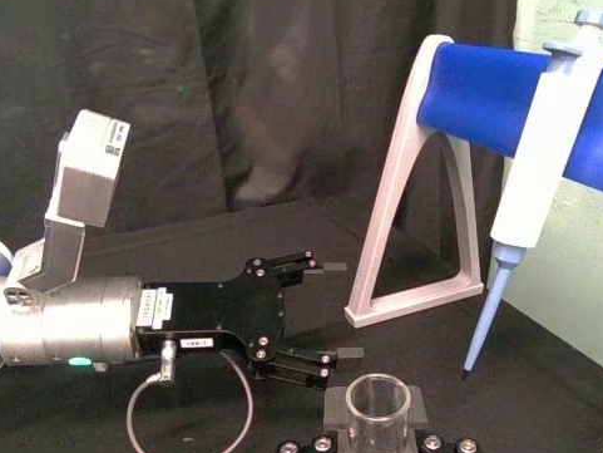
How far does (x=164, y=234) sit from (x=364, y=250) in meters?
0.34

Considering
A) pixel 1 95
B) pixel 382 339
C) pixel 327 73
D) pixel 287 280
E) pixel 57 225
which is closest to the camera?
pixel 57 225

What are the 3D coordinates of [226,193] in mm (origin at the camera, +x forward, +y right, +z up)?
(771, -114, 49)

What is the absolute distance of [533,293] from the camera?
85.7cm

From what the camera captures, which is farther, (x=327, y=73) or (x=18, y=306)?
(x=327, y=73)

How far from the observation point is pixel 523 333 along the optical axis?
1.543 ft

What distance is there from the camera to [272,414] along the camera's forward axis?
395 millimetres

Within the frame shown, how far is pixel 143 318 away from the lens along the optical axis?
0.32 meters

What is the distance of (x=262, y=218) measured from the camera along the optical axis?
747 millimetres

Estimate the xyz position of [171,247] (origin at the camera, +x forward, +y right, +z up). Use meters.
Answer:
(0.674, -0.174, -0.029)

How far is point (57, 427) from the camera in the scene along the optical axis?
0.40m

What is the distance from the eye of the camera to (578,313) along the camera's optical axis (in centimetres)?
77.3

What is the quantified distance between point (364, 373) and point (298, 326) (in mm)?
93

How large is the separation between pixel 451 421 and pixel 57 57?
607 millimetres

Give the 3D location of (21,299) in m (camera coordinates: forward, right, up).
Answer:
(0.298, -0.164, -0.043)

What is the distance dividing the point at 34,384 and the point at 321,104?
0.52 metres

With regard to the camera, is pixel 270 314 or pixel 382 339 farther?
pixel 382 339

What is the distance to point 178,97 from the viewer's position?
0.69 metres

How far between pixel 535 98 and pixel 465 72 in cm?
11.4

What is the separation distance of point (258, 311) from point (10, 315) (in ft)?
0.48

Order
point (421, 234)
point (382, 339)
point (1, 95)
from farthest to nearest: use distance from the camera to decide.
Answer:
point (421, 234), point (1, 95), point (382, 339)

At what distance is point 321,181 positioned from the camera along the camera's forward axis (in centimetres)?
80.3
